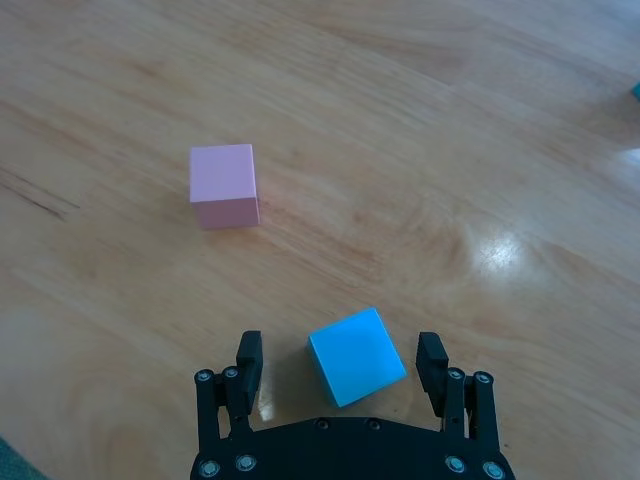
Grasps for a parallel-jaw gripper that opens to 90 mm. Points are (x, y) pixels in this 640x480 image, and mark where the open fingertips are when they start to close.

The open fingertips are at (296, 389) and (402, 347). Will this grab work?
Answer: Yes

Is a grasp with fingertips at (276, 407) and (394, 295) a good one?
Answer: Yes

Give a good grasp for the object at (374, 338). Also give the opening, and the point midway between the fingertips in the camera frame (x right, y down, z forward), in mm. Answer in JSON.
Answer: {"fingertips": [[294, 387], [399, 337]], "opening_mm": 52, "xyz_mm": [15, 52, 175]}

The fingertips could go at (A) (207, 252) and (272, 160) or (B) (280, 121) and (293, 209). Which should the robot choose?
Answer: A

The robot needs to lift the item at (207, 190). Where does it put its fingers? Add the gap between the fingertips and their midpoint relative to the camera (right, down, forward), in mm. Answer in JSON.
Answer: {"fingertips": [[176, 200], [279, 193]], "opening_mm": 53, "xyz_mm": [-45, -24, 203]}

